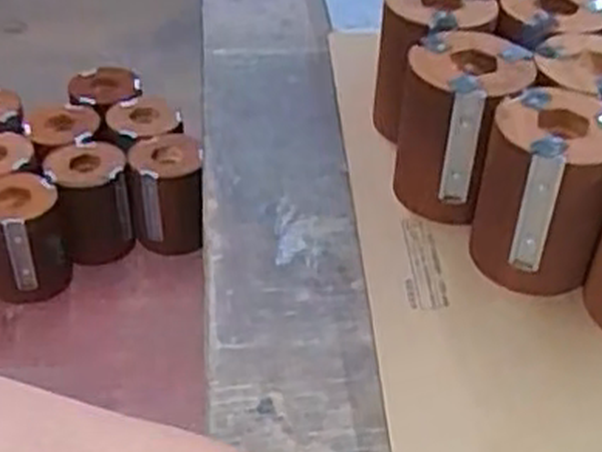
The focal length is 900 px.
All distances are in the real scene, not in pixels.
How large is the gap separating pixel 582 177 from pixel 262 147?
0.263 m

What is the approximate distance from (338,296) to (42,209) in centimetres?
38.0

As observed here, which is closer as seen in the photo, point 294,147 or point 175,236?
point 294,147

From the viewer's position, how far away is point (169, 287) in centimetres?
93.4

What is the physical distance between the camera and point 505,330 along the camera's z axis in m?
0.528

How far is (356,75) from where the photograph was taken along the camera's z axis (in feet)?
2.379

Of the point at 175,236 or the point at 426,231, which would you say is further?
the point at 175,236

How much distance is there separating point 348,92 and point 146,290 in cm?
33.5

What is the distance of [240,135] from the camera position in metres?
0.689

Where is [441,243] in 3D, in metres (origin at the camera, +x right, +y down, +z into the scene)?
(0.092, 0.012, 0.586)

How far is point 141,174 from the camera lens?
906 mm

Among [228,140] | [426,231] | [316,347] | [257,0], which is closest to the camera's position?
[316,347]

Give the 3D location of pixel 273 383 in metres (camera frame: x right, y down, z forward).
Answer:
(-0.016, 0.089, 0.509)

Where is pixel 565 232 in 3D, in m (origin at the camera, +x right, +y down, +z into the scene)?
(0.155, 0.004, 0.520)

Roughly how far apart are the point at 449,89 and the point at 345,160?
0.145 meters

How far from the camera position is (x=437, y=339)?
0.524 m

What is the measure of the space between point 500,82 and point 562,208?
3.71 inches

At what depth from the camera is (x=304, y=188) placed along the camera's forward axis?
64.9 centimetres

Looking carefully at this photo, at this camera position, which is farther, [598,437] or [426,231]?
[426,231]

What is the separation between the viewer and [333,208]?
63.6 centimetres

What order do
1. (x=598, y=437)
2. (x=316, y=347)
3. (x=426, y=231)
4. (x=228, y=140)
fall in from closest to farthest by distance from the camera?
1. (x=598, y=437)
2. (x=316, y=347)
3. (x=426, y=231)
4. (x=228, y=140)

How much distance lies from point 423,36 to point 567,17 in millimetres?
115

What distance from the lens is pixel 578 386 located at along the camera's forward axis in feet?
1.628
